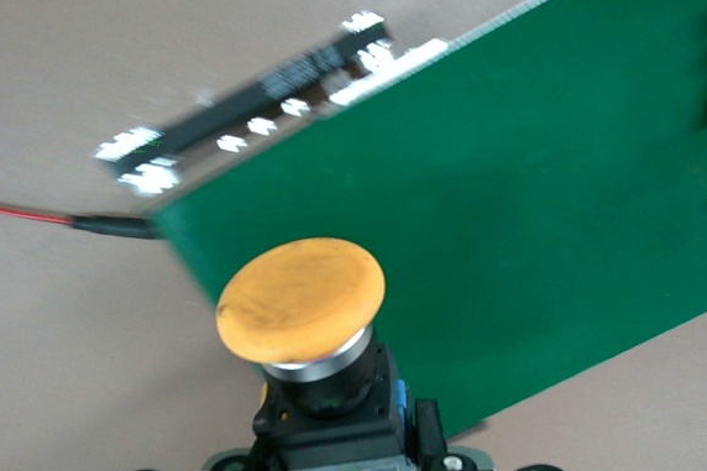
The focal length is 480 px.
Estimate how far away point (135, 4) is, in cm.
22.2
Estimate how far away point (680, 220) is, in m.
0.192
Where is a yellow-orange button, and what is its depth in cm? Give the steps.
Position in the image: (307, 294)
Endpoints: (216, 322), (384, 280)
Size in the image = √((384 - 216)² + (322 - 280)²) = 173 px
True size ≈ 3.8 cm
Distance = focal length · true size / size in the image = 480 · 3.8 / 173 = 10.5 cm
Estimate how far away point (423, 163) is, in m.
0.183
